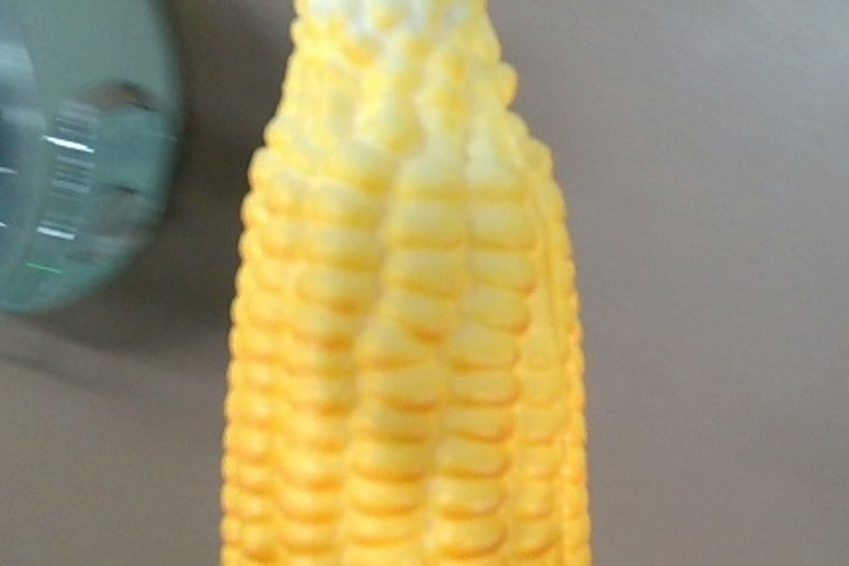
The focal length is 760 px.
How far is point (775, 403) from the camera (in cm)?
44.6
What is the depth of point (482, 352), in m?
0.095
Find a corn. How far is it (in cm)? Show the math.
Location: (407, 519)
Edges: (235, 306), (577, 300)
Apparent span = sqrt((577 - 235)^2 + (306 - 300)^2) = 342 px
Real span: about 4.6 cm
Depth = focal length * real span / apparent span = 760 * 4.6 / 342 = 10.2 cm
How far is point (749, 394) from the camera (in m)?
0.446
